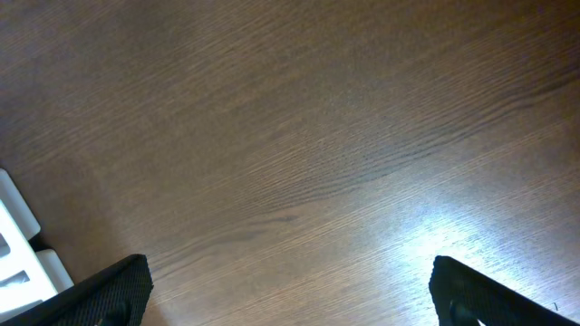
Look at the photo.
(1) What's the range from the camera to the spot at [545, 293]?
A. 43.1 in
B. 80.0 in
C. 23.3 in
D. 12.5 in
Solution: D
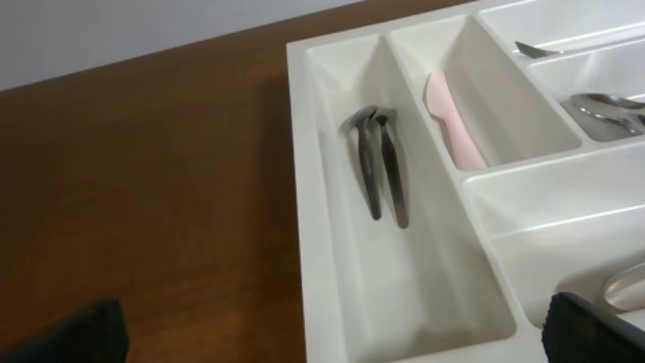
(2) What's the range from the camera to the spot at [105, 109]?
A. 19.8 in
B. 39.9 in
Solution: A
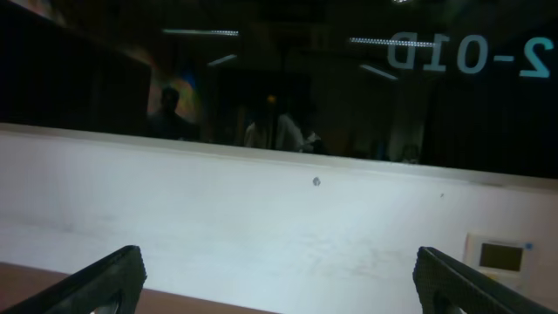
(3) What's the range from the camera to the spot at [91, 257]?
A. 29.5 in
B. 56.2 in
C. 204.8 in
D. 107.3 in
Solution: A
